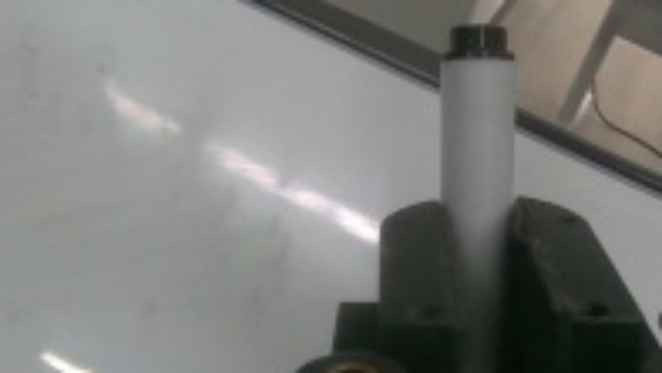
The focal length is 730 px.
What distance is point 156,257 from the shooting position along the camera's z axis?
143mm

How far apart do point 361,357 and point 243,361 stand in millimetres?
67

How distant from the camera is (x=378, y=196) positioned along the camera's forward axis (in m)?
0.138

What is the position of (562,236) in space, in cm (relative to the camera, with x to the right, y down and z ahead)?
(2.9, 0.6, 8.9)

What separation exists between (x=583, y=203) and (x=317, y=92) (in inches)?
2.16

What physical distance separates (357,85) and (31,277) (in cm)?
7.3

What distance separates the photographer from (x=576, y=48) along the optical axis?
78.61 inches

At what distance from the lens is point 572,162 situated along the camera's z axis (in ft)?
0.435

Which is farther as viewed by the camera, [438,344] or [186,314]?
[186,314]

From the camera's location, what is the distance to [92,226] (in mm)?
147

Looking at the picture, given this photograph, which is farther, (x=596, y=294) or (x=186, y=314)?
(x=186, y=314)

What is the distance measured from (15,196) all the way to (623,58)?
80.51 inches

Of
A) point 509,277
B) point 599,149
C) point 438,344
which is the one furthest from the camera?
point 599,149

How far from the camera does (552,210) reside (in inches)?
3.84

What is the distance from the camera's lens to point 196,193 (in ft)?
0.474

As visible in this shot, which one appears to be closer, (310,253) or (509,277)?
(509,277)

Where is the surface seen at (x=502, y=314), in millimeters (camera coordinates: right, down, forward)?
(23, 17, 96)

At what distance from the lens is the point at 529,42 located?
6.460 ft

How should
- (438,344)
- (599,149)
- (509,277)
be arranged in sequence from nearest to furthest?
(438,344) → (509,277) → (599,149)

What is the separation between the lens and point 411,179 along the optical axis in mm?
138

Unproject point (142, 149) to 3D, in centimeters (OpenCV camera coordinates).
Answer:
(-3.6, -0.7, 14.8)

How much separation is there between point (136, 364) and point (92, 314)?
0.013 metres

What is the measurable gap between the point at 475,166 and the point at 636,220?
0.166 ft
